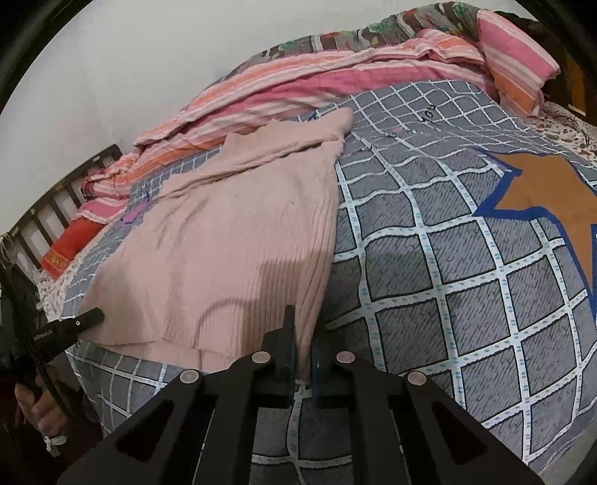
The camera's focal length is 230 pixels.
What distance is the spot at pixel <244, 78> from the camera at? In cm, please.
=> Approximately 45.6 cm.
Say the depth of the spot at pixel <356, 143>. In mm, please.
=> Approximately 258 mm.
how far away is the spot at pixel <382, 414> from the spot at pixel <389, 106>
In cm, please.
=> Approximately 46.6 cm.
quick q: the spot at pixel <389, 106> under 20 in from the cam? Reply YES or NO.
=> YES.
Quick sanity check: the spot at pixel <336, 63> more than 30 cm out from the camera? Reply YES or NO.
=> YES.
